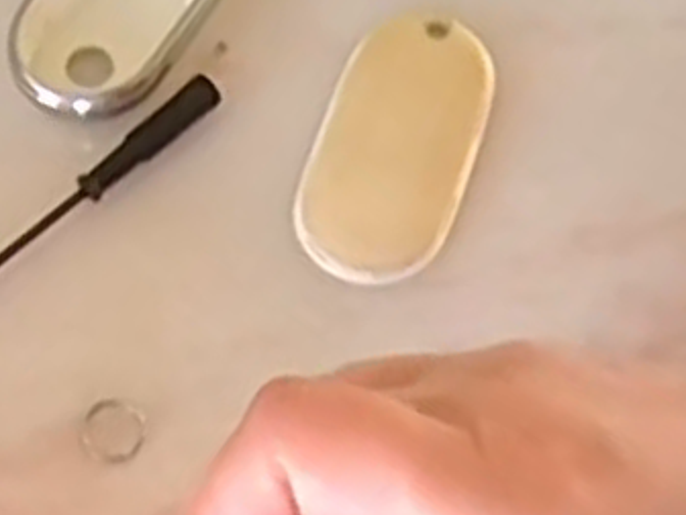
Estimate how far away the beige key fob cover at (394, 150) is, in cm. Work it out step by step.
Endpoints: (438, 14), (347, 283)
True size ~ 7.3 cm
Size in the image = sqrt((438 - 347)**2 + (283 - 14)**2) = 284 px
Focal length ~ 1360 px
Depth = focal length * true size / size in the image = 1360 * 7.3 / 284 = 35.0 cm
